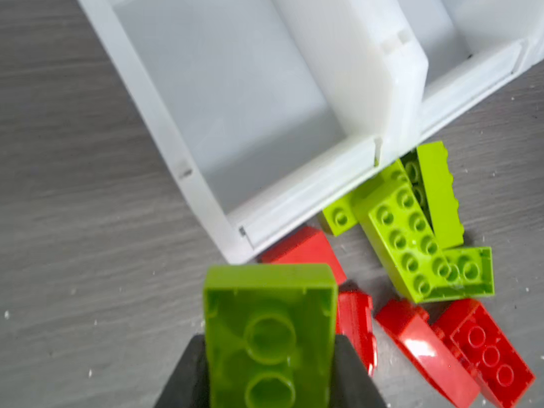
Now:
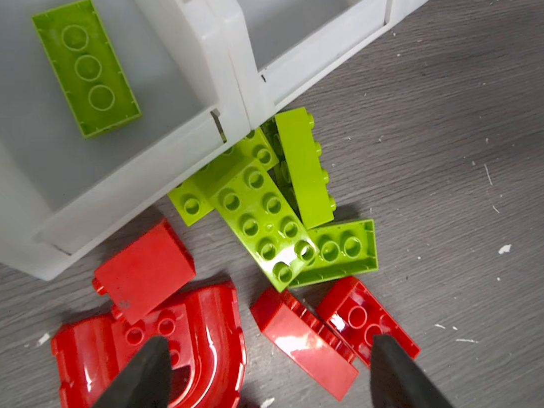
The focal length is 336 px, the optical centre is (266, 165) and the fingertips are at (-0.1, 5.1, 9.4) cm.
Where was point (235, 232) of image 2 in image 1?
[385, 244]
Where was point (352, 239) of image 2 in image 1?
[470, 263]
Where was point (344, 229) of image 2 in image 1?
[462, 253]
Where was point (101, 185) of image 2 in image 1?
[285, 193]
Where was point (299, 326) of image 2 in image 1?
[431, 336]
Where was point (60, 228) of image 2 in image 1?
[254, 224]
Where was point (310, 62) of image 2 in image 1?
[450, 103]
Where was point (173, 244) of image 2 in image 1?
[328, 249]
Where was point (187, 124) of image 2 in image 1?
[354, 148]
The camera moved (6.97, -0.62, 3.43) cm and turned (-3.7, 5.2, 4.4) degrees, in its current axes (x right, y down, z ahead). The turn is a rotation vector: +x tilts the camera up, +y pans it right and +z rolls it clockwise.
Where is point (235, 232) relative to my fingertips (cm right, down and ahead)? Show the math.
Same point in image 1: (385, 244)
Lens distortion: small
With the camera's turn undone = (385, 244) rotated by (3.7, -5.2, -4.4) degrees = (355, 212)
Disparity in x = 355 − 235 = 120 px
Pixels from centre = 355 − 266 = 89 px
Depth = (focal length × move right − pixels from centre × move ahead) / disparity = (336 × 6.97 − 89 × 3.43) / 120 = (2341.92 − 305.27) / 120 = 2036.65 / 120 = 17.0 cm
Right of the camera ≈ -1.6 cm
Down from the camera ≈ 3.2 cm
Offset = (right, down, depth) − fingertips = (-1.6, 3.2, 17.0) − (-0.1, 5.1, 9.4) = (-1.5, -1.9, 7.6) cm
If I closed now, would that point be between the fingertips? no
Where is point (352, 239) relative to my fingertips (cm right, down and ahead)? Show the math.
Same point in image 1: (470, 263)
Lens distortion: small
With the camera's turn undone = (470, 263) rotated by (3.7, -5.2, -4.4) degrees = (433, 222)
Disparity in x = 433 − 352 = 81 px
Pixels from centre = 433 − 266 = 167 px
Depth = (focal length × move right − pixels from centre × move ahead) / disparity = (336 × 6.97 − 167 × 3.43) / 81 = (2341.92 − 572.81) / 81 = 1769.11 / 81 = 21.8 cm
Right of the camera ≈ 5.6 cm
Down from the camera ≈ 4.5 cm
Offset = (right, down, depth) − fingertips = (5.6, 4.5, 21.8) − (-0.1, 5.1, 9.4) = (5.7, -0.6, 12.4) cm
If I closed now, would that point be between the fingertips? no
